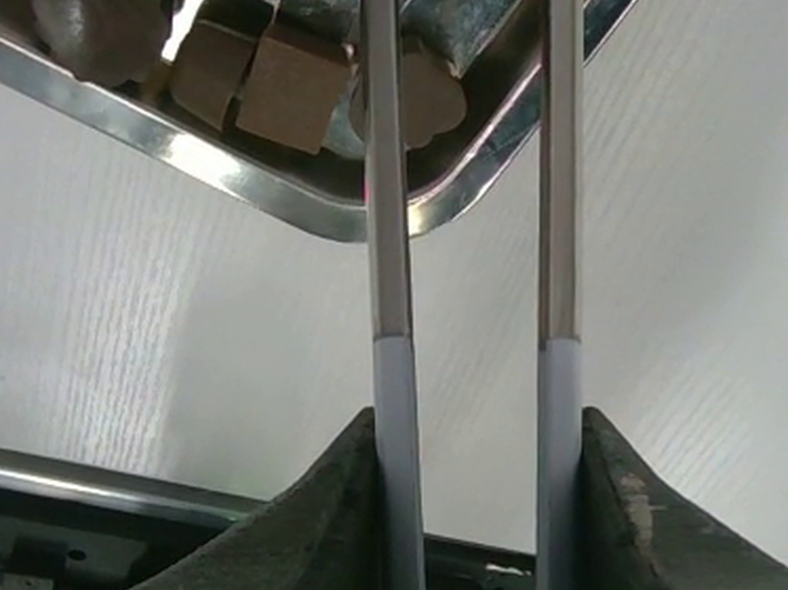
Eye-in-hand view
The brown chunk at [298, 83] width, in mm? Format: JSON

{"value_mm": 20}

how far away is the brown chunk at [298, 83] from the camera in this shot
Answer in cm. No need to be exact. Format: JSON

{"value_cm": 20}

